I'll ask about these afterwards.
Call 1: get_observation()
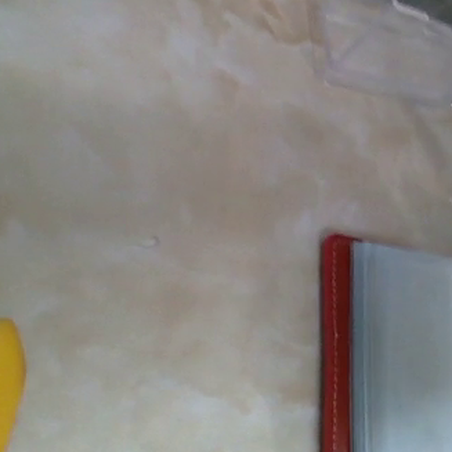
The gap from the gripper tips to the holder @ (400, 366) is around 0.153 m.
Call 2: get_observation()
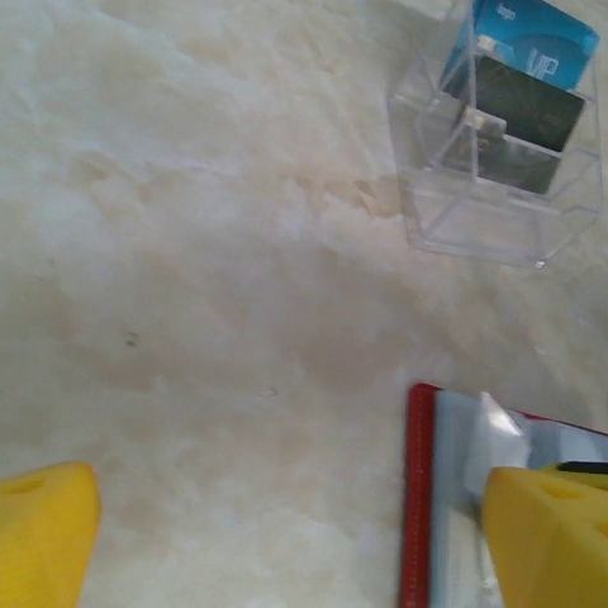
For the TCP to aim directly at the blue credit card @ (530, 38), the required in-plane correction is 0.125 m to the right and 0.086 m up.
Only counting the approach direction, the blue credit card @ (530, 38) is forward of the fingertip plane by 0.225 m.
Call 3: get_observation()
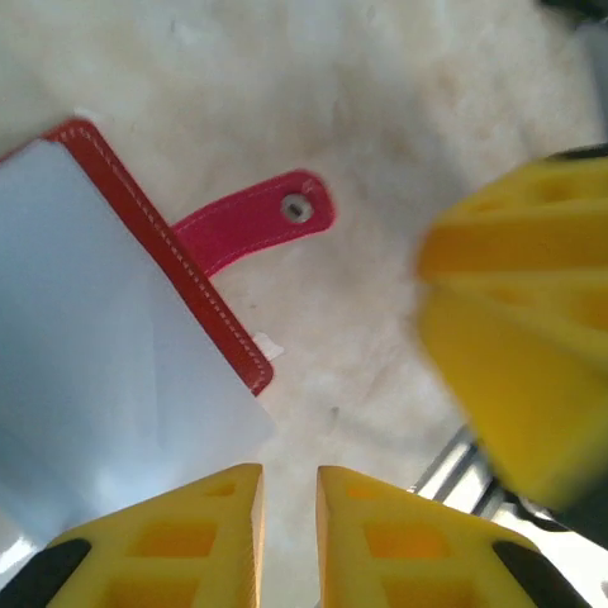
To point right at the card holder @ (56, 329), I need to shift 0.061 m to the left and 0.010 m up.
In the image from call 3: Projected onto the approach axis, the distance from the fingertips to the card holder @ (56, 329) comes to 0.044 m.
